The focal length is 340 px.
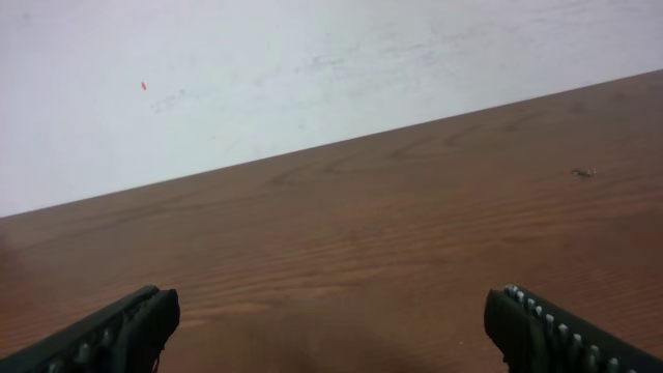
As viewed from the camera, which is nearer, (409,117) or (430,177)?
(430,177)

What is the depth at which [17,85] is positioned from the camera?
507 mm

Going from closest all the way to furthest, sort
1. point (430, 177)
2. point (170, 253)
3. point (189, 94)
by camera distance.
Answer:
point (170, 253) < point (430, 177) < point (189, 94)

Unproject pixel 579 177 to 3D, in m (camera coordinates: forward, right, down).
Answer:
(0.405, 0.298, -0.012)

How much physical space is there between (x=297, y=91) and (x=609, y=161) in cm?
45.7

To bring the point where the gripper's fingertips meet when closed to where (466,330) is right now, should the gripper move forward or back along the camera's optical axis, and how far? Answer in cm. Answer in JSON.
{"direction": "forward", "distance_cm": 16.6}

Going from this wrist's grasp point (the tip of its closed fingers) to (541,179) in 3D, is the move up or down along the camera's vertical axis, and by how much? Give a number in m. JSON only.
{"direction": "up", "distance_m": 0.043}

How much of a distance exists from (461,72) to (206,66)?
0.44m

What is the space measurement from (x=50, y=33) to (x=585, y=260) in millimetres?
724

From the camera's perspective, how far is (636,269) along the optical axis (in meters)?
0.28

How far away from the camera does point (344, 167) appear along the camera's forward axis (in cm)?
53.5

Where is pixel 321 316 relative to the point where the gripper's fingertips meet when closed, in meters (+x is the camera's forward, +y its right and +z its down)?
(0.201, -0.010, 0.080)

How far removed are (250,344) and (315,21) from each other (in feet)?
1.52

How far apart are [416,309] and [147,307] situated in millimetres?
245

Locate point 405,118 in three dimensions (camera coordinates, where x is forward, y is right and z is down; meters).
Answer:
(0.628, 0.133, -0.128)

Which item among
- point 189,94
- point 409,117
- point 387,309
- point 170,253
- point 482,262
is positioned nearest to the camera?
point 387,309

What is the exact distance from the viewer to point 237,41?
0.53 m

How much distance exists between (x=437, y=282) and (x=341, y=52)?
404 millimetres

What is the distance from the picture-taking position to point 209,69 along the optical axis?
53.8 cm

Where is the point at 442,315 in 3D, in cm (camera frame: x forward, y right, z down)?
(27.6, 9.0, 10.6)

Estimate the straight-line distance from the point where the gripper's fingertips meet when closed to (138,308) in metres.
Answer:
0.05

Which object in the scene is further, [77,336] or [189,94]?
[189,94]

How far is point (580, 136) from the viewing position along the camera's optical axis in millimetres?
491

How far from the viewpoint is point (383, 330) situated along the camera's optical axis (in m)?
0.27

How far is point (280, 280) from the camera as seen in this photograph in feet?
1.13

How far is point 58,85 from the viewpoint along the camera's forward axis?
1.692 feet

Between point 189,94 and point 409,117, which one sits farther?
point 409,117
